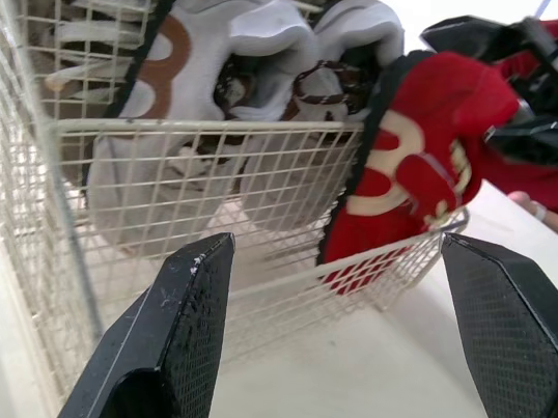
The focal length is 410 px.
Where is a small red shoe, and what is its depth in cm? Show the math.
Pixel: (437, 105)
Endpoints: (391, 243), (463, 57)
Apparent size = sqrt((463 - 391)**2 + (243 - 57)**2) = 199 px
Real size ~ 11.0 cm
Depth = focal length * real size / apparent size = 410 * 11.0 / 199 = 22.7 cm
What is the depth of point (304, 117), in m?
0.22
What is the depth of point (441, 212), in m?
0.23
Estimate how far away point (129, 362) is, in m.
0.06
